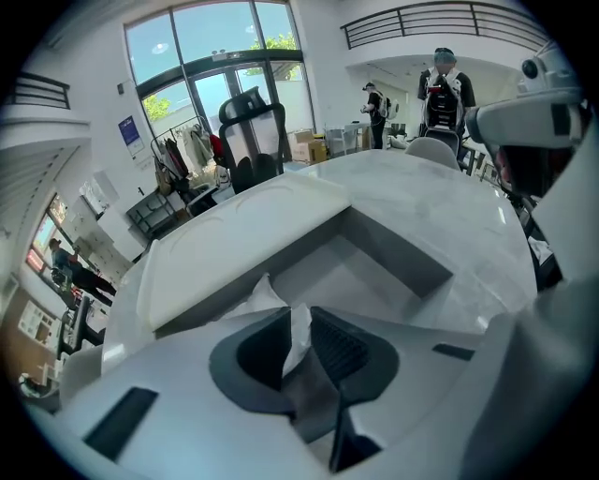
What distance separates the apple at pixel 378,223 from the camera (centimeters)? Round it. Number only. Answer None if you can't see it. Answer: None
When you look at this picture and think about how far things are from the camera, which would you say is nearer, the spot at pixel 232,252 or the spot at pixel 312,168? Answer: spot at pixel 232,252
